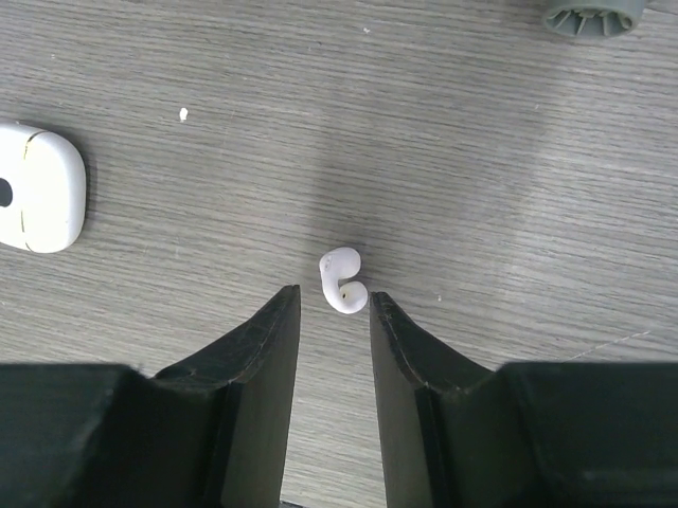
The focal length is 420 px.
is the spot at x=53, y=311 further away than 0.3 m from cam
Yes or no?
no
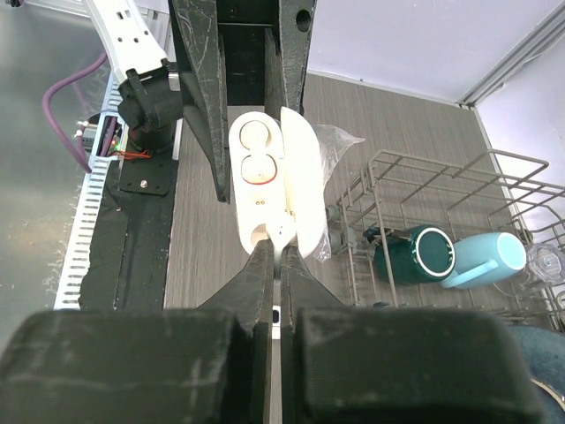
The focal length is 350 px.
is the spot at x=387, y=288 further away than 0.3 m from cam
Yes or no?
yes
